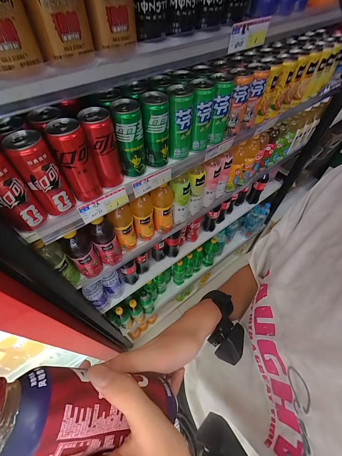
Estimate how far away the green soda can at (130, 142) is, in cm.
43.5
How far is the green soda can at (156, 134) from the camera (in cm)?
45.5
